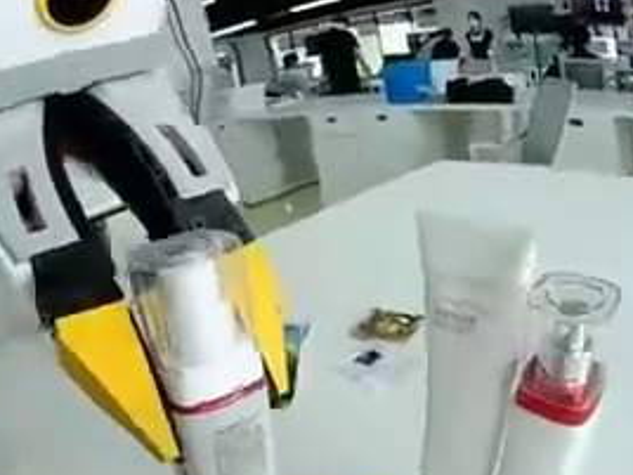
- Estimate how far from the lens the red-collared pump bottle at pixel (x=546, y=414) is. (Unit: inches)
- ~7.2 in.
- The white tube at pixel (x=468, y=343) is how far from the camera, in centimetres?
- ~22.4 cm.
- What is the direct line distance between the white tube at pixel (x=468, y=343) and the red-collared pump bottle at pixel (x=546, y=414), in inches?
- ~2.1 in.
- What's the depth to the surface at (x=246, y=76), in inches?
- ~215.1 in.
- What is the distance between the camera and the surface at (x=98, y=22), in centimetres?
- ~14.1 cm.
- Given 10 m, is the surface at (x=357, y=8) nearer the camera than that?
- Yes.
